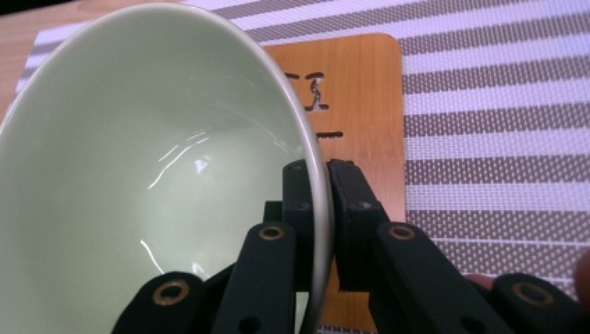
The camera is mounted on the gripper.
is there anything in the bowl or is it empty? the bowl looks empty.
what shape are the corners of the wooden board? the corner you can see is rounded.
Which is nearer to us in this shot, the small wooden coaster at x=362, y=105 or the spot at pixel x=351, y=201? The spot at pixel x=351, y=201.
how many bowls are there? just one
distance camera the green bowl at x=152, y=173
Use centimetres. 16.5 centimetres.
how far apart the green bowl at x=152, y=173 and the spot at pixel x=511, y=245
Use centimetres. 17.0 centimetres.
